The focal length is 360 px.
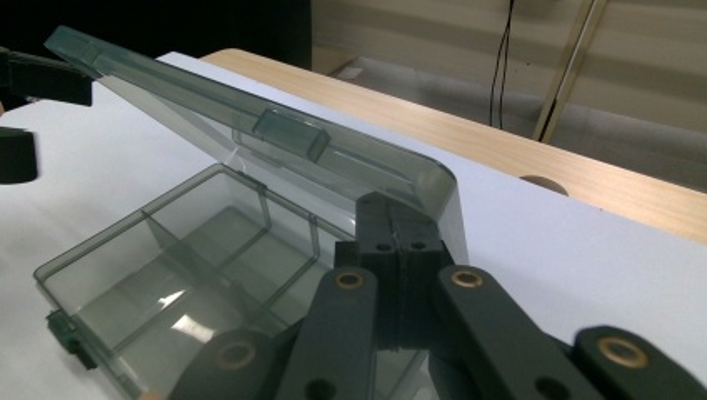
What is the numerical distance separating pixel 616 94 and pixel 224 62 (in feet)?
4.168

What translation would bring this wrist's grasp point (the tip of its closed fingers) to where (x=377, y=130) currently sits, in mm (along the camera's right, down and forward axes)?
(17, -78, 266)

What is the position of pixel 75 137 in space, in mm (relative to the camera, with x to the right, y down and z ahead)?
(-293, -66, 380)

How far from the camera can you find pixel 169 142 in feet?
1.211

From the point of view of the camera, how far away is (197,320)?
222 mm

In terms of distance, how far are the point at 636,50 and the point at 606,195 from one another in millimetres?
1103

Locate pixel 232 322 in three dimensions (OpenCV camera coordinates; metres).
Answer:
(-0.073, 0.075, 0.220)

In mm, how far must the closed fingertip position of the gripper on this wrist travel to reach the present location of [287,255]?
159

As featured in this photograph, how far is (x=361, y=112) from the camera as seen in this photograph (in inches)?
17.68

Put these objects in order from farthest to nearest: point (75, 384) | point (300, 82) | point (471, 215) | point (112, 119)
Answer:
point (300, 82), point (112, 119), point (471, 215), point (75, 384)

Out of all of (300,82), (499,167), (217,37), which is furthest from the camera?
(217,37)

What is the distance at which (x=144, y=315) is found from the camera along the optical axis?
22.5 cm

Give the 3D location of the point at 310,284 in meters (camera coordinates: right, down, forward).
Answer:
(-0.028, 0.056, 0.240)

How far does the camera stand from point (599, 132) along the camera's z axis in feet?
5.018

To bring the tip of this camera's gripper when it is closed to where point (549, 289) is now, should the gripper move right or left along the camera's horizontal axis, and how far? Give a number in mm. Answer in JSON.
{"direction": "right", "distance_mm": 120}

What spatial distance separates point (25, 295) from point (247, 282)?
146 mm

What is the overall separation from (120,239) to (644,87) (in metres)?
1.479

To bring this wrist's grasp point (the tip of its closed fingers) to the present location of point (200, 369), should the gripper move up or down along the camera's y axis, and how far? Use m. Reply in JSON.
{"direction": "down", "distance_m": 0.018}

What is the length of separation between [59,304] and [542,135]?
5.066 ft

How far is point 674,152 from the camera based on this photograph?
140.7 centimetres

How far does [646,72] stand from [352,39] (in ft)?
3.436

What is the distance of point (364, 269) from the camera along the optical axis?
78mm

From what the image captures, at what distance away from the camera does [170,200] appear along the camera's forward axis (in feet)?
0.818

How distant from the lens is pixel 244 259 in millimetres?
256

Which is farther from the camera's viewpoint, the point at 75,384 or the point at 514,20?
the point at 514,20

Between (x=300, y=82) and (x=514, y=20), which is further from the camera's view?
(x=514, y=20)

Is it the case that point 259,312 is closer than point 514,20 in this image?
Yes
